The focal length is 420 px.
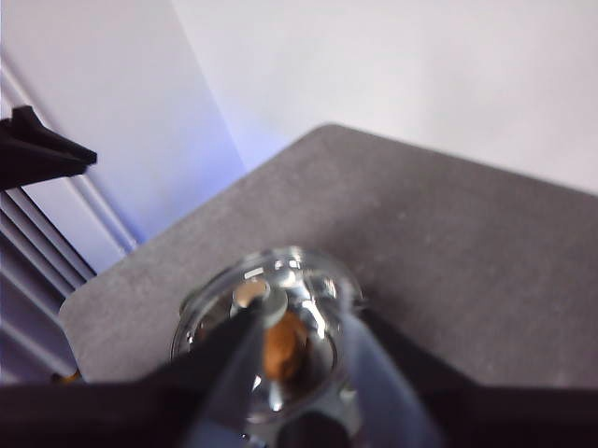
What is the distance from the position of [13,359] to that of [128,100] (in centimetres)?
94.4

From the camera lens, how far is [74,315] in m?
0.79

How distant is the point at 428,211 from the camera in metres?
0.75

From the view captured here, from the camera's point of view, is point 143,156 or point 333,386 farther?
point 143,156

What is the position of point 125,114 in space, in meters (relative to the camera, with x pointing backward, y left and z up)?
(-1.351, 0.576, 0.347)

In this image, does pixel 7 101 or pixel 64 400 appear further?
pixel 7 101

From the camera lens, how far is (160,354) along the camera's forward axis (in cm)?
67.7

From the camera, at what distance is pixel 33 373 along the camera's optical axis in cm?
147.3

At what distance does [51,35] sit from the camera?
3.766ft

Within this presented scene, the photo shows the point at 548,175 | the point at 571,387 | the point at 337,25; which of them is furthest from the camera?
the point at 337,25

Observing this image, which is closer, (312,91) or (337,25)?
(337,25)

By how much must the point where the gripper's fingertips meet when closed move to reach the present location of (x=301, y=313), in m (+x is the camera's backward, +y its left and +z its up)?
(-0.461, 0.007, -0.102)

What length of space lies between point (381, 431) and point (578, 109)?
68.5cm

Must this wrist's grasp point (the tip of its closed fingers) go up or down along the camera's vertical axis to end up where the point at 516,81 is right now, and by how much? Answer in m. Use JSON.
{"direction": "up", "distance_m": 0.248}

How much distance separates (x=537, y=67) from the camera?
0.63m

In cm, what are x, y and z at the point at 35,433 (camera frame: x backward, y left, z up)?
(-5.2, 3.4, -2.6)

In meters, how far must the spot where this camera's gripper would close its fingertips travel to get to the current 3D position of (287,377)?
0.41

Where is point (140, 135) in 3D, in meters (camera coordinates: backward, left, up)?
(-1.406, 0.551, 0.290)

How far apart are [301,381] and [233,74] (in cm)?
107.9

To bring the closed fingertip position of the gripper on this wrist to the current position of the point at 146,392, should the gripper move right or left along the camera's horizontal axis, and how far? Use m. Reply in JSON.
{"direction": "left", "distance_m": 0.021}

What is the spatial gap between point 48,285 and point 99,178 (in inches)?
15.42

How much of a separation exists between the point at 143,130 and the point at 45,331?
2.541ft

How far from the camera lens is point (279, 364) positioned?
50.0 cm

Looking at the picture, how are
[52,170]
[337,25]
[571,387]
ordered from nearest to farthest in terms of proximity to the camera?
[52,170]
[571,387]
[337,25]

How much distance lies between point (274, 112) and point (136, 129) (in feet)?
1.54

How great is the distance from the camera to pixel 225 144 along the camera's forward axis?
161.7 centimetres

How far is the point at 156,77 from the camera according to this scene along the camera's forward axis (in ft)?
4.48
